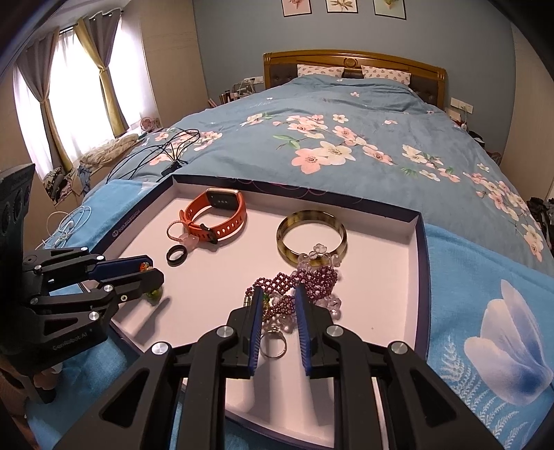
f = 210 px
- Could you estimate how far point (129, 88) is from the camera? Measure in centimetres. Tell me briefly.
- Point (129, 88) has a depth from the camera of 151.1 cm.
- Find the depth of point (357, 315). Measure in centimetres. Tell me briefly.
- In camera coordinates, point (357, 315) has a depth of 13.6 cm.
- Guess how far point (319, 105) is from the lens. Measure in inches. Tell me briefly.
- From the viewpoint of this photo, point (319, 105) is 30.3 in away.
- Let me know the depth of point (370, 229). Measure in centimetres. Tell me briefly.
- From where the picture was taken, point (370, 229) is about 18.6 cm away.
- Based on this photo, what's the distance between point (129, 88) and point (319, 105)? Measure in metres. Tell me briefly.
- In the real scene, point (129, 88) and point (319, 105) are separated by 2.333 m, point to point.
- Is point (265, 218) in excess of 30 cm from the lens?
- No
